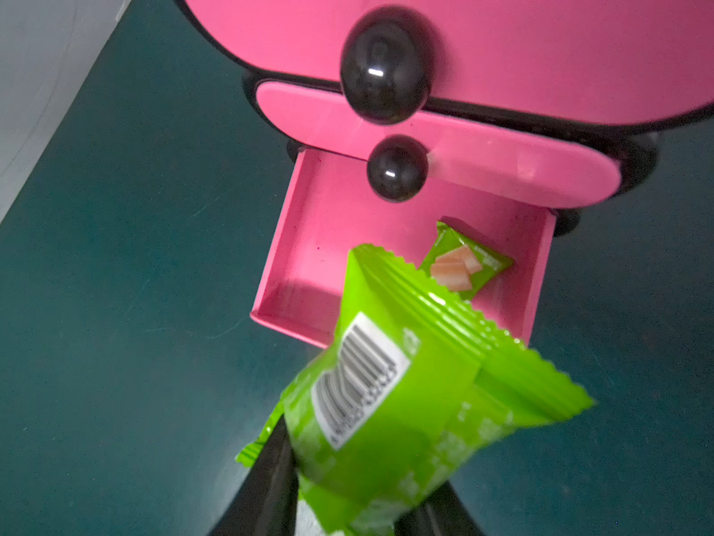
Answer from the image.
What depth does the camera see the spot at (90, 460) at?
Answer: 26.2 centimeters
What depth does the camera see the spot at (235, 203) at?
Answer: 28.3 centimeters
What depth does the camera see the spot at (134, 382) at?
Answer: 26.7 centimeters
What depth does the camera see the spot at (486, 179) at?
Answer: 15.7 centimeters
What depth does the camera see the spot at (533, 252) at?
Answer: 19.0 centimeters
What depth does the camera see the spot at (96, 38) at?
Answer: 39.4 centimeters
